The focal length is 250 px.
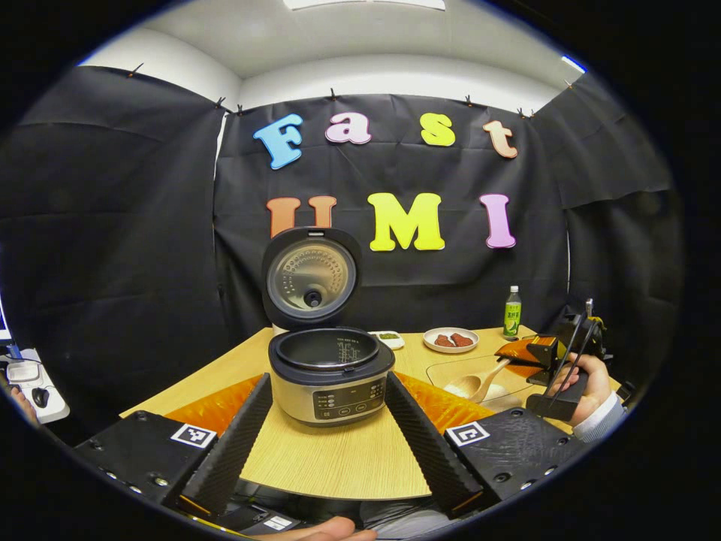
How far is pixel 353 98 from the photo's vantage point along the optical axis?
0.958 m

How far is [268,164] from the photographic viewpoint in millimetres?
973

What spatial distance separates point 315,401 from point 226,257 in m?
0.914

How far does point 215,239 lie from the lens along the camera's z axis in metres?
0.962

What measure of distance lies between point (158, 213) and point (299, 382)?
89.3cm

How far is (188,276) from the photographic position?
32.07 inches

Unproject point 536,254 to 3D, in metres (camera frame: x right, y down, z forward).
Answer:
(0.851, -0.088, 0.919)

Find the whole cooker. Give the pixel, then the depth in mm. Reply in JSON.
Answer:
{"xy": [330, 372], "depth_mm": 337}

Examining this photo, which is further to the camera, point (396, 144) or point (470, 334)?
point (396, 144)

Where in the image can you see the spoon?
[478, 383]

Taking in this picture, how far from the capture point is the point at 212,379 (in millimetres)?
440

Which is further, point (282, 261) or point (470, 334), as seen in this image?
point (470, 334)

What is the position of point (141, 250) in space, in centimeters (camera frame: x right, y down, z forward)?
(-79.3, -8.7, 59.9)

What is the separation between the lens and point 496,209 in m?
0.959

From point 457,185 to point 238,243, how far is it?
1044 mm

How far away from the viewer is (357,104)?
967mm

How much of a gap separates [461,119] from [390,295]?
112.2 centimetres

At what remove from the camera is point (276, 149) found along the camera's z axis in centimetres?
96.9

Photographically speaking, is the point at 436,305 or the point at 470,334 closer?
the point at 470,334
